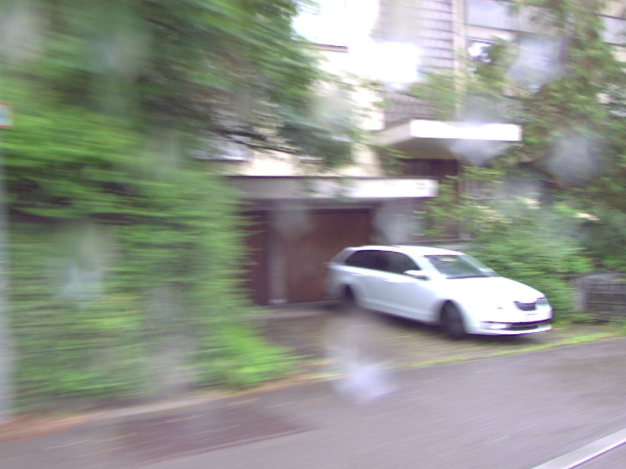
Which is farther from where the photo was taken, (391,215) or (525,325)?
(391,215)

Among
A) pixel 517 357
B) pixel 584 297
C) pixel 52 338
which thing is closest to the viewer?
pixel 52 338

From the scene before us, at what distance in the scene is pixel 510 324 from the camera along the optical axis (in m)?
9.60

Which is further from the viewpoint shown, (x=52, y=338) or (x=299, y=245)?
(x=299, y=245)

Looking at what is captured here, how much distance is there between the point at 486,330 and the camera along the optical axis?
9666 mm

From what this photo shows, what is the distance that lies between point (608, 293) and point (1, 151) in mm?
13030

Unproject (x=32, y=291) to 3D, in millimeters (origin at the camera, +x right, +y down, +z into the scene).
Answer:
(-2397, 469, 4617)

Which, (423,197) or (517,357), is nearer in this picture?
(517,357)

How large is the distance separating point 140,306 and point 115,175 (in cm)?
119

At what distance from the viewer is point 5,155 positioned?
444 cm

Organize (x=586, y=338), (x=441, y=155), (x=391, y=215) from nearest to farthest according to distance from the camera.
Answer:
(x=586, y=338) → (x=391, y=215) → (x=441, y=155)

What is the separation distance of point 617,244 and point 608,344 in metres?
6.02

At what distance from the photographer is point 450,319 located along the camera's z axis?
10.2 metres

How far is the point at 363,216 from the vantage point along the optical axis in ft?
50.2

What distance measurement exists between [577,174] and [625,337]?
7917mm

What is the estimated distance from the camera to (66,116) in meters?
5.10

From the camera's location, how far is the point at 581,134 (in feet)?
50.0

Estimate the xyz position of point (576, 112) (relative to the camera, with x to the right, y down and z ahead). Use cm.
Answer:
(659, -297, 1578)

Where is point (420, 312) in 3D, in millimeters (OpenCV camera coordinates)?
(1888, 1362, 10597)

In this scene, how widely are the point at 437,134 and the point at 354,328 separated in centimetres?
577

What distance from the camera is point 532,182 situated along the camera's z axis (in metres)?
17.3

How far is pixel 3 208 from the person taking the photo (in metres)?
4.88

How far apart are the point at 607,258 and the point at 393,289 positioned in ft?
23.0
